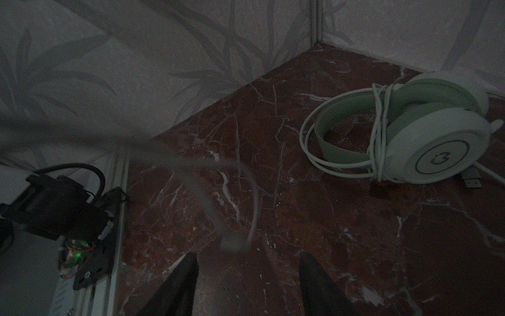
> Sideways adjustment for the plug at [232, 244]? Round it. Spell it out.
Left by two centimetres
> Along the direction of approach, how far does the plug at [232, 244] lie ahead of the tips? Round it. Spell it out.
Fourteen centimetres
